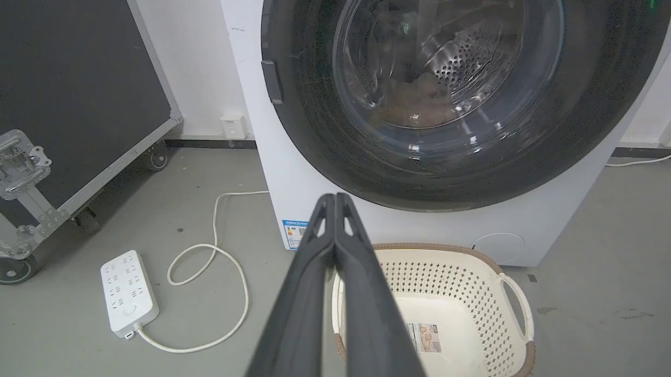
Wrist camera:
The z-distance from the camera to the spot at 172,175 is 108 cm.
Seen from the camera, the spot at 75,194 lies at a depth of 72 cm.
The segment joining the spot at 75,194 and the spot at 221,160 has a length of 50 cm.
